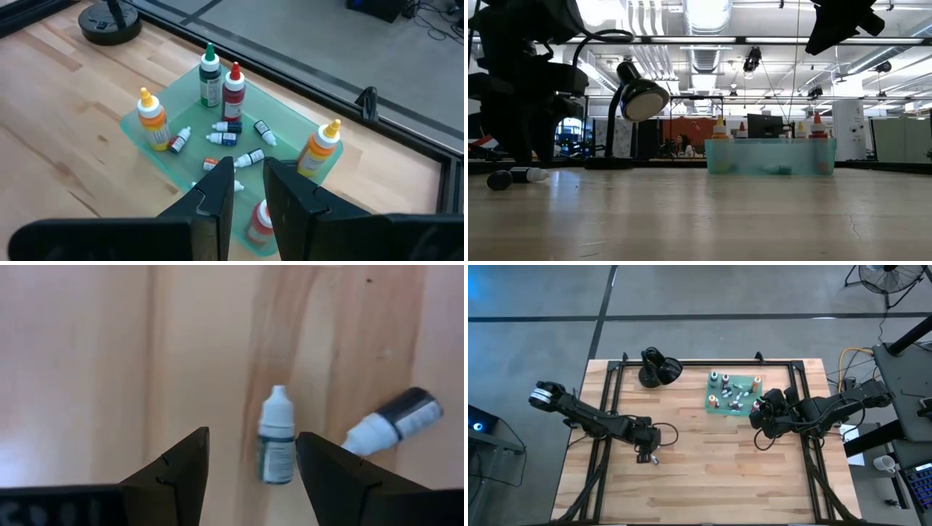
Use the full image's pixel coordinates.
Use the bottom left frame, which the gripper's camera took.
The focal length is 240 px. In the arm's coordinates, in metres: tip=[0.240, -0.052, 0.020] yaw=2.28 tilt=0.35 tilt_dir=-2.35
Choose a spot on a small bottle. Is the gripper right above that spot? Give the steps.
Small bottle: at (277, 437)
Going straight down, the gripper lands at: (254, 435)
Gap right in the image ≈ 0.011 m
Gap up in the image ≈ 0.000 m
Image right, in the arm's axes = (cos(yaw), sin(yaw)) = (cos(2.28), sin(2.28)) = (-0.651, 0.759)
Image up, in the arm's axes = (-sin(yaw), cos(yaw)) = (-0.759, -0.651)
Move = gap right × image right + gap up × image up = 0.011 × (-0.651, 0.759) + 0.000 × (-0.759, -0.651) = (-0.007, 0.008) m
New position = tip + move = (0.240, -0.052) + (-0.007, 0.008) = (0.233, -0.044) m
Distance to move = √((-0.007)² + 0.008²) = 0.011 m
Lined up (within 0.02 m)? 0.011 < 0.02, so yes
